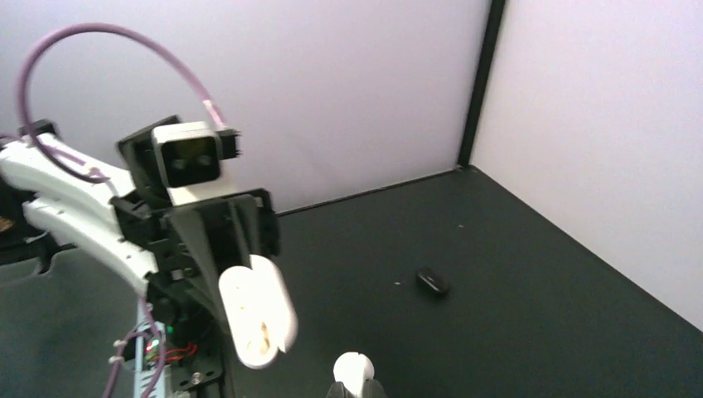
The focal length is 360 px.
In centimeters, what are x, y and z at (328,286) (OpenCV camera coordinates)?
(-3.4, 15.7, 65.3)

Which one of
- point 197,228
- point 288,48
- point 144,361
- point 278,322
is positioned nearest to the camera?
point 278,322

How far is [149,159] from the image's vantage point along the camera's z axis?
325 mm

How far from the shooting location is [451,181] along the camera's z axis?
937 millimetres

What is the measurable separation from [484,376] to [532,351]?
9.4 centimetres

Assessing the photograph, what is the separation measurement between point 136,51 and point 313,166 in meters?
0.41

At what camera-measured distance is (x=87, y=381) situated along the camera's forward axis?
20.02 inches

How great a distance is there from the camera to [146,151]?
32.3cm

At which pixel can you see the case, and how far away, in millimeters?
(257,311), 228 millimeters

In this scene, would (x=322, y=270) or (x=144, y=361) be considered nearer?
(x=144, y=361)

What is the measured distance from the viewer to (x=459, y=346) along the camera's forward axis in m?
0.56

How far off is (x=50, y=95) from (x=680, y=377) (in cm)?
107.1

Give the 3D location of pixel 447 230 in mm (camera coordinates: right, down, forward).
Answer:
(217, 65, 781)

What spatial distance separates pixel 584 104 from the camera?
68.1 cm

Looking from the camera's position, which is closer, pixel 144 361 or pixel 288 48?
pixel 144 361

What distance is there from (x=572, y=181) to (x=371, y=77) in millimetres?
479

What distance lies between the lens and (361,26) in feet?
2.36

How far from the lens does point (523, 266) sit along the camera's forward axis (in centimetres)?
69.4
